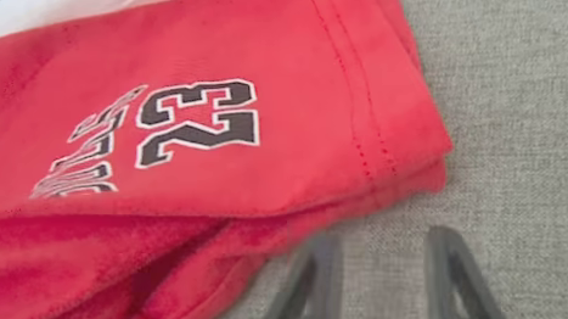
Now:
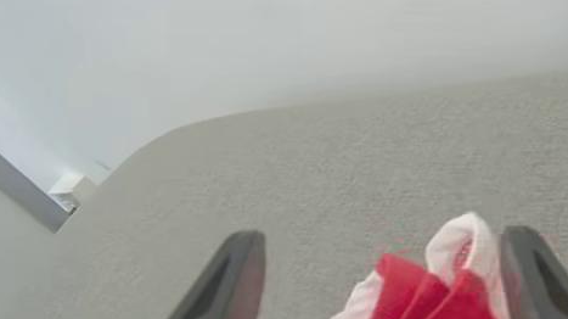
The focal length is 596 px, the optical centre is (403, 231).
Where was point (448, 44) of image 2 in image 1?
out of view
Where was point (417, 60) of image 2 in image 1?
out of view
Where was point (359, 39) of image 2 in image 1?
out of view
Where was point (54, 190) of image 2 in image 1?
out of view
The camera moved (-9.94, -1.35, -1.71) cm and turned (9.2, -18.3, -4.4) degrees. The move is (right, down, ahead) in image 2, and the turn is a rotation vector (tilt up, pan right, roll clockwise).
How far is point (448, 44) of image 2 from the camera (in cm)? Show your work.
Match in image 1: out of view, so can't triangulate
Estimated depth ≈ 53.8 cm
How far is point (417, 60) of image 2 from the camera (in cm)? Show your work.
Match in image 1: out of view, so can't triangulate
Estimated depth ≈ 56.3 cm
